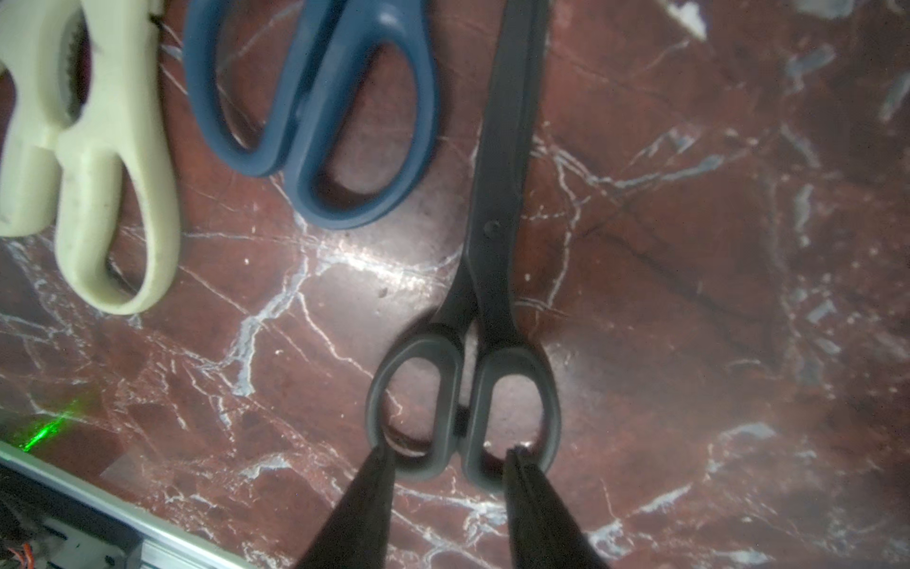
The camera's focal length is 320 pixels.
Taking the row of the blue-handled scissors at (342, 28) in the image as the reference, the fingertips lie below it.
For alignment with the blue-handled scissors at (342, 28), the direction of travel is left.
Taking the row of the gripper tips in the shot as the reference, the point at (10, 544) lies below it.
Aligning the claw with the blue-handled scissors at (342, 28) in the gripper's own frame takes 2.6 cm to the left and 10.4 cm up.
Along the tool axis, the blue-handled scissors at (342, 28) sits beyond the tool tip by 3.0 cm.
